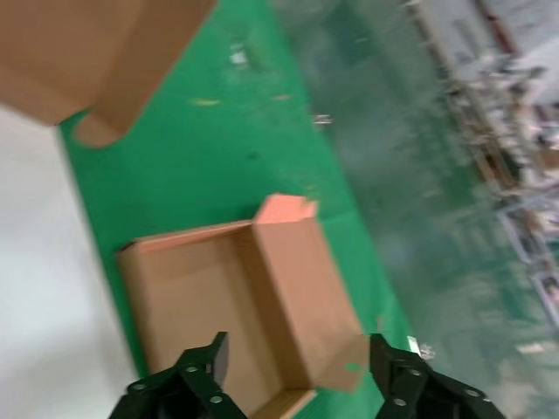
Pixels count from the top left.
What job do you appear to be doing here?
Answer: I seem to be folding or handling a cardboard box.
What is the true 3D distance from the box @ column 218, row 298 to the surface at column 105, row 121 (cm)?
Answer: 26 centimeters
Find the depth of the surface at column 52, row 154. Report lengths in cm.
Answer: 36 centimeters
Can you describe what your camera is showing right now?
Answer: A blurry, tilted view shows brown cardboard boxes on a green surface, with black gripper fingers at the bottom edge, a pale surface on the left and clutter on the right.
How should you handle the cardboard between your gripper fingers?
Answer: Gently, without crushing or creasing its sides.
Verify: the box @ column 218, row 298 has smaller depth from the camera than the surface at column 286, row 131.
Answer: Yes
